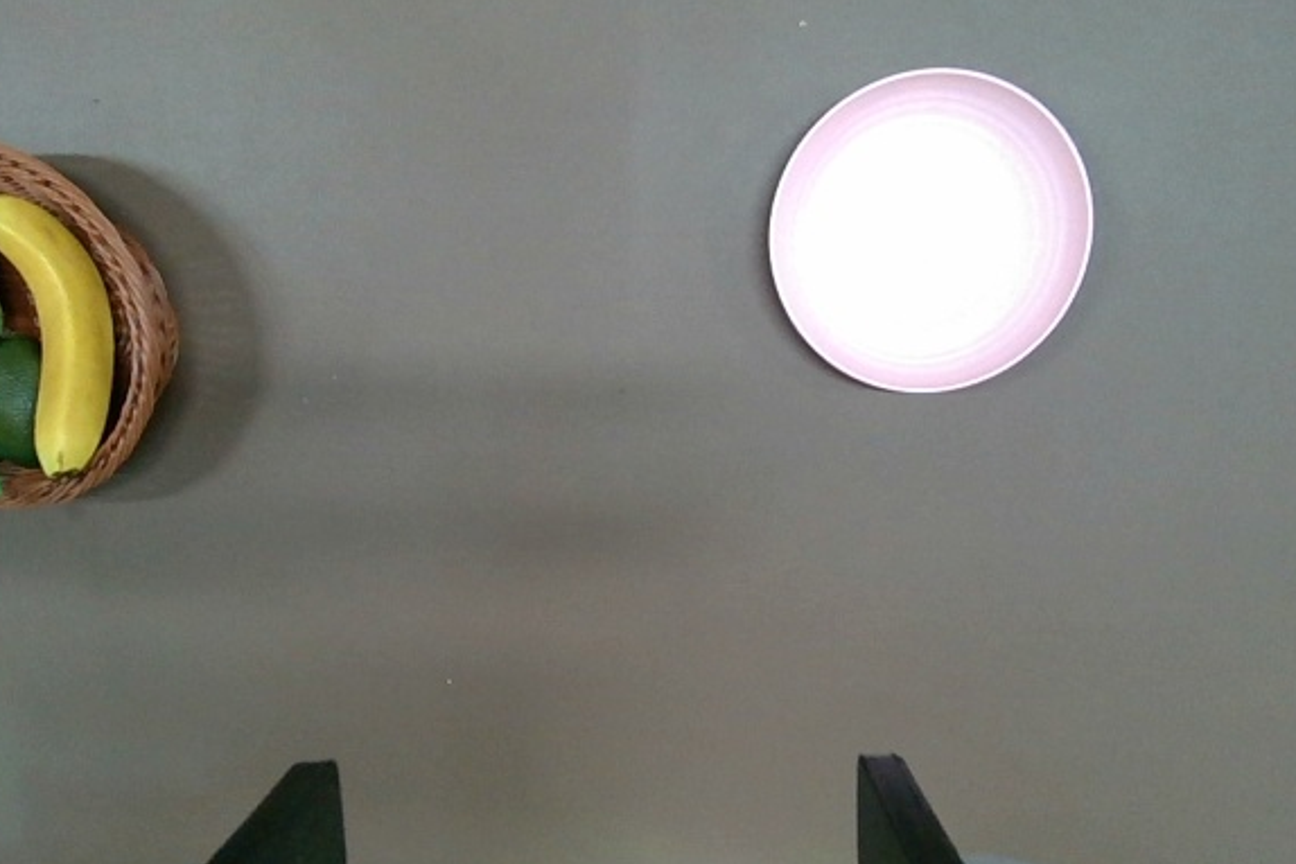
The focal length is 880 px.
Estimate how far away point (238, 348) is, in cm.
63.0
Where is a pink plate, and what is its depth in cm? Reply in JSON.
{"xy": [929, 231], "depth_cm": 55.3}
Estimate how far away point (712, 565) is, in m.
0.63
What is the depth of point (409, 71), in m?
0.57
